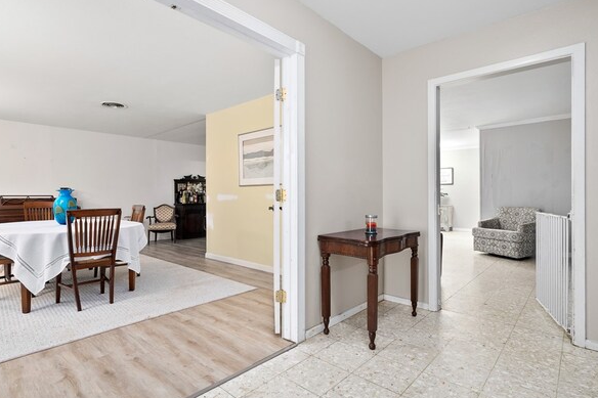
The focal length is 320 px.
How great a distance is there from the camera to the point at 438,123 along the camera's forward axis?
299 cm

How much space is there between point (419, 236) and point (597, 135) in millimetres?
1439

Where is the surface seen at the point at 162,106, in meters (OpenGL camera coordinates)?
(-2.16, 1.46, -4.97)

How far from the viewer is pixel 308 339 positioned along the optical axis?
235 centimetres

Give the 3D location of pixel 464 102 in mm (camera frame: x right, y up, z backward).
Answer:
(2617, 1526, -5032)

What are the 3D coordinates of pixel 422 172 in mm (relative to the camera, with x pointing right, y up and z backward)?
(1156, 251, -2984)

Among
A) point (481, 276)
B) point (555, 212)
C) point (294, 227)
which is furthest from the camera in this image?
point (555, 212)

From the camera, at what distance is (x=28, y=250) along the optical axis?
2.86 meters

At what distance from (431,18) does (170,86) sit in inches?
123

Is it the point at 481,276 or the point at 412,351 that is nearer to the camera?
the point at 412,351

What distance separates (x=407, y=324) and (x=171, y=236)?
6.43 m

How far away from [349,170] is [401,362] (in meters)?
1.52

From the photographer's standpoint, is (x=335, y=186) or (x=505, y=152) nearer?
(x=335, y=186)

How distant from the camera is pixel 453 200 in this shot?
9602 mm

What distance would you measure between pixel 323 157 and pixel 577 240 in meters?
1.91

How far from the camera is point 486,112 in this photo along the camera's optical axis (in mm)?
5551

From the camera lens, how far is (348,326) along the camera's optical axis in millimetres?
2575

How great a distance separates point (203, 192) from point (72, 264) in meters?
5.21

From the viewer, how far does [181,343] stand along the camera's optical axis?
7.56 ft

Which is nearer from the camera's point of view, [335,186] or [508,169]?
[335,186]

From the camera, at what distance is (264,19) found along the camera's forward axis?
209 centimetres

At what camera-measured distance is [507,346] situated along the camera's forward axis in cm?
224

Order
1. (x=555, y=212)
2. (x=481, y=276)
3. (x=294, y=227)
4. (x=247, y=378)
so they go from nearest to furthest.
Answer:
(x=247, y=378), (x=294, y=227), (x=481, y=276), (x=555, y=212)
